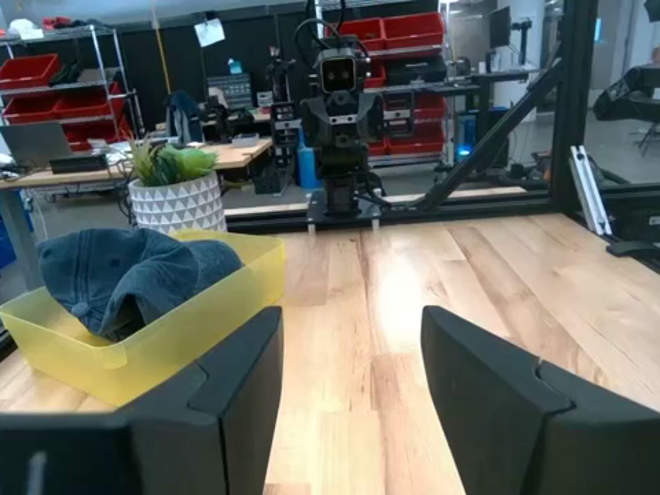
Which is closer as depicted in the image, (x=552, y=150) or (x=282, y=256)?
(x=282, y=256)

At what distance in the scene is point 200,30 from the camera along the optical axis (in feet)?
13.680

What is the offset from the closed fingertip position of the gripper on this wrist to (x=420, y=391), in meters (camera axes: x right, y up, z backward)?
(0.067, -0.098, -0.256)

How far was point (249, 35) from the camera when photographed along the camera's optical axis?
13.973 feet

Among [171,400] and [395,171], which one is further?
[395,171]

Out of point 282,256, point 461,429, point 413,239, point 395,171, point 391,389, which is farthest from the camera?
point 395,171

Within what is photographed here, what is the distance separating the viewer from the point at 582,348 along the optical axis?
0.404 meters

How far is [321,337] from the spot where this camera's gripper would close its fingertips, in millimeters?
352

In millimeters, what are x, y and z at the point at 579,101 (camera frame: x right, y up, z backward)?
(380, 223, -689)

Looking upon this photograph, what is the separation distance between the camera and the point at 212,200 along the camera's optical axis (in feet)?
2.238

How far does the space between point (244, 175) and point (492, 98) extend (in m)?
2.783

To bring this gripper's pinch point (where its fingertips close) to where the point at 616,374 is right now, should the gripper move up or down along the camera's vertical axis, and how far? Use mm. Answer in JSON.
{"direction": "down", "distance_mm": 83}

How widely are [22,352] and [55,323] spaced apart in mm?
44

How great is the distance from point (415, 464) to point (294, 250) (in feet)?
1.419

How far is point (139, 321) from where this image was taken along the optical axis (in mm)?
411

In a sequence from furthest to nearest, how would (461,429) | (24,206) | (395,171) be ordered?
(395,171) → (24,206) → (461,429)

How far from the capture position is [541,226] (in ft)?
2.317

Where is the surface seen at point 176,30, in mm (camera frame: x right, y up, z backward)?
(-1464, 2066, -4192)

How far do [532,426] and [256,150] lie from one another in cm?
234.4

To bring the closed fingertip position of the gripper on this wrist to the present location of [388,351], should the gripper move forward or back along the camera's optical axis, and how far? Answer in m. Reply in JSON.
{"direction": "forward", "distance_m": 0.314}

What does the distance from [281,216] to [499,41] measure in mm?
4202

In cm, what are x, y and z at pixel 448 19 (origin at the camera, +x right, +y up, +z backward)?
(109.4, 209.9, -414.1)

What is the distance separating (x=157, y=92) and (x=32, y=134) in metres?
2.094

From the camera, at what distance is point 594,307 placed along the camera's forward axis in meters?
0.468

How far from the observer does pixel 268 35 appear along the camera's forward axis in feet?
14.003

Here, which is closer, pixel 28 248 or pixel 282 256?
pixel 282 256

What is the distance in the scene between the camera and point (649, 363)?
37.6 cm
